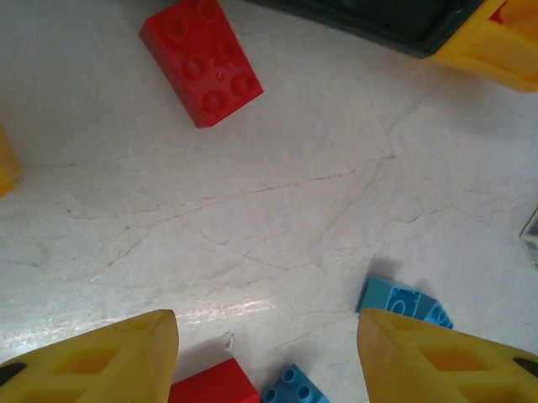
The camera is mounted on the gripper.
<question>If the blue lego at (294, 388) tows the red lego at (189, 38) behind it, which way is the pair heading in the image, right or left?</question>
<answer>right</answer>
<question>If the image were spun a whole turn in its own plane, would the red lego at (189, 38) lie to the right or left of the blue lego at (294, 388)?</question>
<answer>left</answer>
<question>Is `depth(the blue lego at (294, 388)) - depth(the red lego at (189, 38))` negative or positive?</question>
<answer>positive</answer>
<question>Would it be correct to say the red lego at (189, 38) sits farther from the lens than the blue lego at (294, 388)?</question>
<answer>no</answer>
